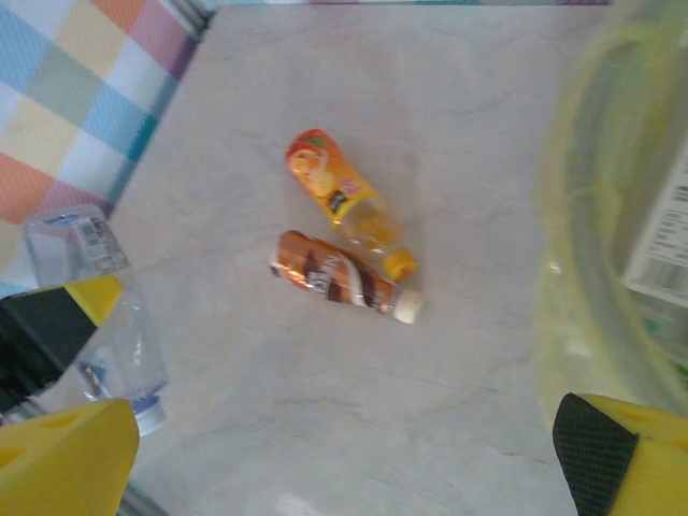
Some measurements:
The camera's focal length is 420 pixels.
Suppose the brown bottle at x=328, y=271 is pushed on its right side, camera view. Does it slide toward the barcode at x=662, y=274?
no
Would pushing the barcode toward the brown bottle at x=328, y=271 send it rightward in this image?
no
A robot reported the barcode as the less distant object compared with the brown bottle at x=328, y=271. Was that report accurate?
yes
Considering only the brown bottle at x=328, y=271 and the barcode, is the brown bottle at x=328, y=271 in the background or the foreground?
the background
